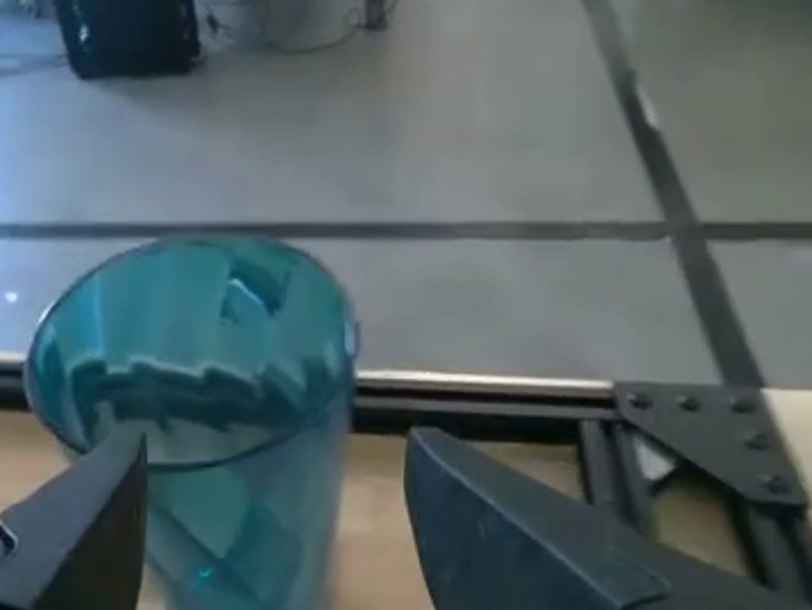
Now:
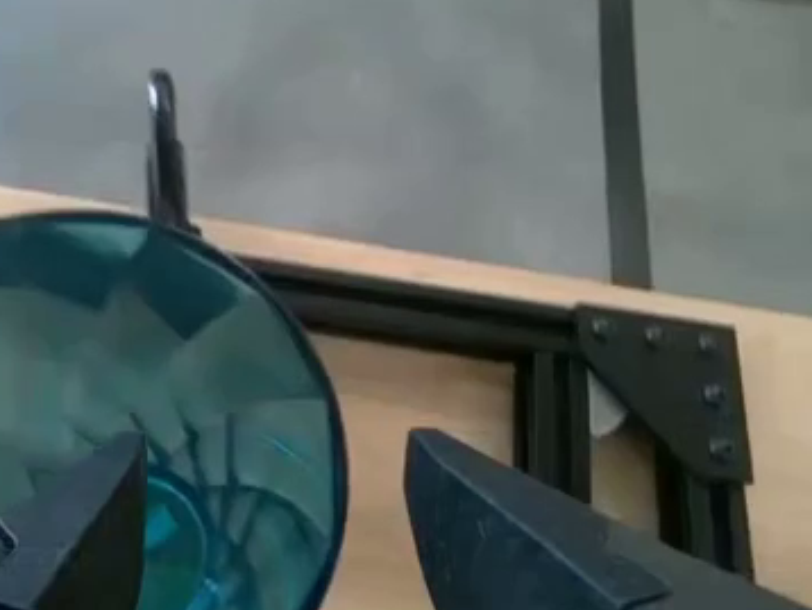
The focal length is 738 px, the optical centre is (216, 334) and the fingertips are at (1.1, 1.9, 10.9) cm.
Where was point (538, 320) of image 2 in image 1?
[584, 400]
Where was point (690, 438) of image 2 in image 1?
[741, 475]
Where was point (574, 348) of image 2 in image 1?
[617, 415]
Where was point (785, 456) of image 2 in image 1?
out of view
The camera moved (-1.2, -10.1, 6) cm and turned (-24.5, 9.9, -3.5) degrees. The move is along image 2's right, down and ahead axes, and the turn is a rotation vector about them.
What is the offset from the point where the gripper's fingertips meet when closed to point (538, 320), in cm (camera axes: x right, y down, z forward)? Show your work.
In image 1: (584, 400)
Lens distortion: small
Without the rotation = (584, 400) rotated by (24.5, -9.9, 3.5) degrees = (453, 99)
Parallax in y = 99 - 320 = -221 px
Pixels from centre = 99 - 334 = -235 px
Depth = (focal length * move down - pixels from centre * move ahead) / parallax = (738 * (-10.1) - (-235) * 6) / (-221) = (-7453.8 - (-1410)) / (-221) = -6043.8 / (-221) = 27.3 cm
Right of the camera = (x - centre x) * depth / focal length = (538 - 216) * 27.3 / 738 = 11.9 cm
Down from the camera = (y - centre y) * depth / focal length = (320 - 334) * 27.3 / 738 = -0.5 cm
From the fingertips = (right, down, depth) - fingertips = (11.9, -0.5, 27.3) - (1.1, 1.9, 10.9) = (10.8, -2.4, 16.4) cm
Between the fingers? no
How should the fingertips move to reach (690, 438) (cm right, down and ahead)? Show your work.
In image 1: (741, 475)
Lens distortion: small
Without the rotation = (741, 475) rotated by (24.5, -9.9, 3.5) degrees = (570, 181)
Parallax in y = 181 - 438 = -257 px
Pixels from centre = 181 - 334 = -153 px
Depth = (focal length * move down - pixels from centre * move ahead) / parallax = (738 * (-10.1) - (-153) * 6) / (-257) = (-7453.8 - (-918)) / (-257) = -6535.8 / (-257) = 25.4 cm
Right of the camera ~ 16.5 cm
Down from the camera ~ 3.6 cm
From the fingertips = (right, down, depth) - fingertips = (16.5, 3.6, 25.4) - (1.1, 1.9, 10.9) = (15.4, 1.7, 14.5) cm
Between the fingers? no
